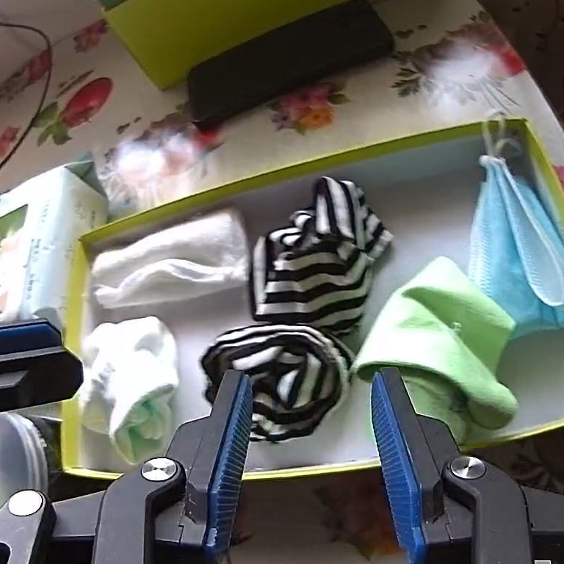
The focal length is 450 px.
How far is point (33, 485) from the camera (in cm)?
18.5
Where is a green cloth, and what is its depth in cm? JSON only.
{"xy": [441, 347], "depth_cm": 16.3}
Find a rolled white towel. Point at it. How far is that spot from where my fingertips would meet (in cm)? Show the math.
Where the fingertips would meet: at (311, 390), depth ≈ 12.9 cm
Rolled white towel: at (170, 259), depth ≈ 25.2 cm
Forward = object depth - fingertip depth = 25.2 - 12.9 = 12.3 cm
Right of the fingertips ≈ -8.1 cm
Down from the fingertips ≈ -4.0 cm
Distance = √(forward² + right² + down²) = √(12.3² + (-8.1)² + (-4.0)²) = 15.3 cm
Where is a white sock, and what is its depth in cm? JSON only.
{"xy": [129, 384], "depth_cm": 20.9}
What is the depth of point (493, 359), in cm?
17.8
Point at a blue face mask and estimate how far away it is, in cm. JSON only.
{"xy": [522, 252], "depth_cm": 18.6}
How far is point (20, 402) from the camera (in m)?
0.120
